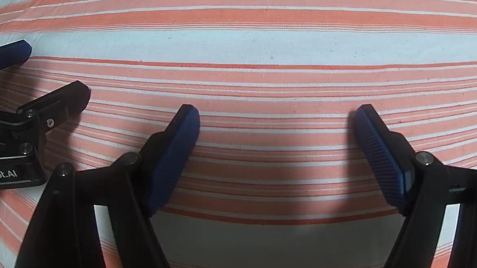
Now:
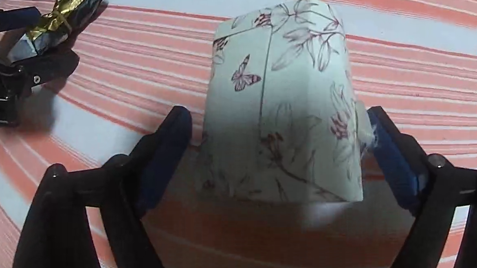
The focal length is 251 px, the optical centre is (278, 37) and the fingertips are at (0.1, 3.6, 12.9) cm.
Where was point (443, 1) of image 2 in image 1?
[421, 6]
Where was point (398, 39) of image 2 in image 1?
[378, 60]
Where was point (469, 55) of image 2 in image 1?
[452, 63]
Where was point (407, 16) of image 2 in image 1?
[383, 29]
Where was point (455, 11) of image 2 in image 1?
[434, 15]
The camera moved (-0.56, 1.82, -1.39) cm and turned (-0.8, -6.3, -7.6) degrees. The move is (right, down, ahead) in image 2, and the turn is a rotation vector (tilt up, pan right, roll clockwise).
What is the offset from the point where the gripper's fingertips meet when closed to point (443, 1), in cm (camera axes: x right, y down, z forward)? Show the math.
Match in image 1: (421, 6)
Lens distortion: too large to triangulate
Depth ≈ 16.3 cm
Right of the camera ≈ 12.8 cm
Down from the camera ≈ -2.7 cm
Offset = (right, down, depth) − fingertips = (12.8, -2.7, 16.3) − (0.1, 3.6, 12.9) = (12.7, -6.3, 3.4) cm
Is that point where the fingertips would close? no
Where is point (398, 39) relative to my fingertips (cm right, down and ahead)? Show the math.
Match in image 1: (378, 60)
Lens distortion: noticeable, but triangulation still works here
Without the rotation = (378, 60) rotated by (0.8, 6.3, 7.6) degrees = (407, 73)
Disparity in y = 73 − 39 = 34 px
Pixels from centre = 73 − 37 = 36 px
Depth = (focal length × move down − pixels from centre × move ahead) ÷ disparity = (251 × 1.82 − 36 × (-1.39)) ÷ 34 = (456.82 − (-50.04)) ÷ 34 = 506.86 ÷ 34 = 14.9 cm
Right of the camera ≈ 7.8 cm
Down from the camera ≈ 0.2 cm
Offset = (right, down, depth) − fingertips = (7.8, 0.2, 14.9) − (0.1, 3.6, 12.9) = (7.7, -3.4, 2.0) cm
Is that point where the fingertips would close? no
